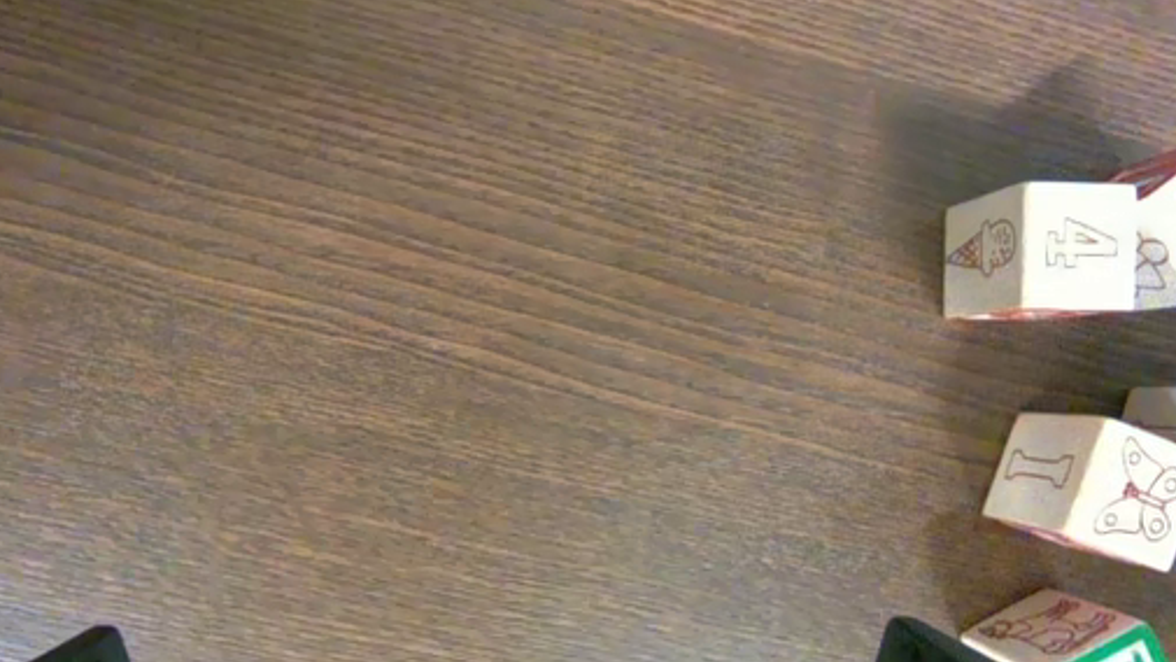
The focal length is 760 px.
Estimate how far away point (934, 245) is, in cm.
20.8
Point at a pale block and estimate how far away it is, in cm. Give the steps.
Position in the image: (1037, 241)
Opposite edges: (1039, 182), (1039, 318)
Size in the image = 318 − 182 = 136 px
Physical size ≈ 3.2 cm
Distance = focal length × physical size ÷ size in the image = 760 × 3.2 ÷ 136 = 17.9 cm
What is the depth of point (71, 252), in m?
0.190
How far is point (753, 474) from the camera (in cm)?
20.5
